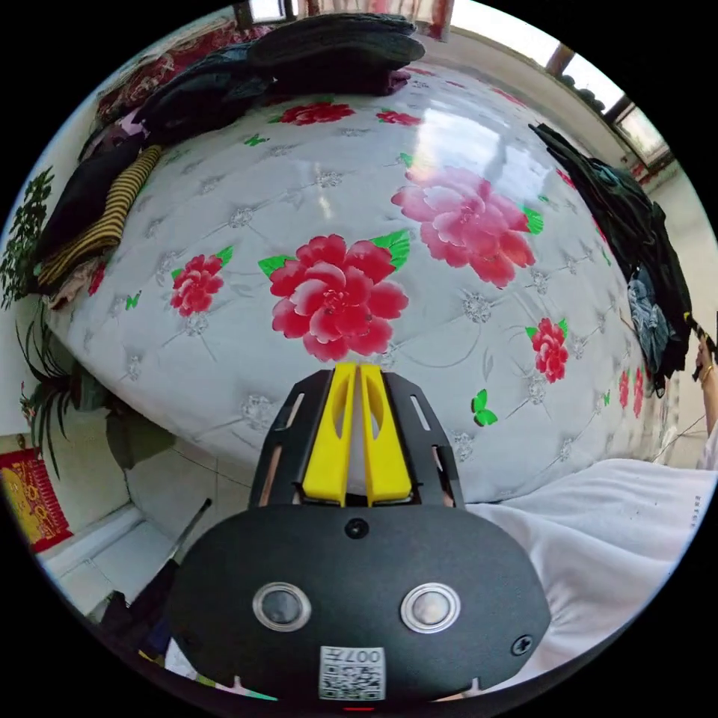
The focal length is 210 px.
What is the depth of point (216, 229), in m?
0.226
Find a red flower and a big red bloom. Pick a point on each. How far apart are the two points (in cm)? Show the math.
Red flower: pixel (337, 300), depth ≈ 22.6 cm
Big red bloom: pixel (195, 285), depth ≈ 21.9 cm
Gap in the image plane ≈ 20.1 cm
Depth gap = 22.6 − 21.9 = 0.7 cm
Distance = √(gap in the image plane² + depth gap²) = √(20.1² + 0.7²) = 20.1 cm
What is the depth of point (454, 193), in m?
0.242
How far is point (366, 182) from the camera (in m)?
0.238
